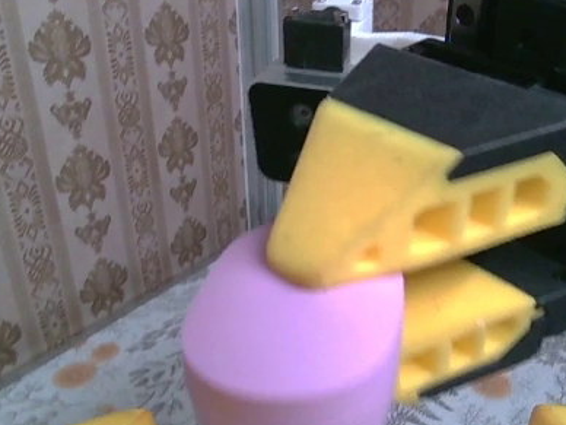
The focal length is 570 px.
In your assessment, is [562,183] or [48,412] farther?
[48,412]

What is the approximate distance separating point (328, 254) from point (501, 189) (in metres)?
0.04

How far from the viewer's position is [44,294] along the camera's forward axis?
0.63 meters

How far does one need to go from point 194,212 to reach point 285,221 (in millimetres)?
688

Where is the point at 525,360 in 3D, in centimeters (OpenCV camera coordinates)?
(6.7, 4.0, 15.0)

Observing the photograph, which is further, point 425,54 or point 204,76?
point 204,76

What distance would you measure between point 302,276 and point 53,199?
0.56 m

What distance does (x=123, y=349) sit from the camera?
2.016ft

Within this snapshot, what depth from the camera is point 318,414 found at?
0.293ft

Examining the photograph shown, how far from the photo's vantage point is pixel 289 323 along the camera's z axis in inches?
3.94

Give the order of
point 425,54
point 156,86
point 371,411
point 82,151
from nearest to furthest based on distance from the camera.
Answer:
point 371,411, point 425,54, point 82,151, point 156,86

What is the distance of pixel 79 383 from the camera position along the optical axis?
565 mm

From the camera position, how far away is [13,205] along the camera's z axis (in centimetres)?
57.9

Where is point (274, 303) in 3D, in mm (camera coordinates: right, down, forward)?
(-1, 17, 105)

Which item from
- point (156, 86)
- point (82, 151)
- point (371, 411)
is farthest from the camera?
point (156, 86)

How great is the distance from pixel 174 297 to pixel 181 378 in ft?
0.52

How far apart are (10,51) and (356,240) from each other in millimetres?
535

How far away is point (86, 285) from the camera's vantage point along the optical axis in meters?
0.67

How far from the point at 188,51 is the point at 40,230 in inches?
10.96

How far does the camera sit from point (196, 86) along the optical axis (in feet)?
2.44

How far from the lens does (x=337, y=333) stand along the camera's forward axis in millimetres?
97

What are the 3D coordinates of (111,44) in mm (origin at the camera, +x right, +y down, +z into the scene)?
(-182, -180, 629)
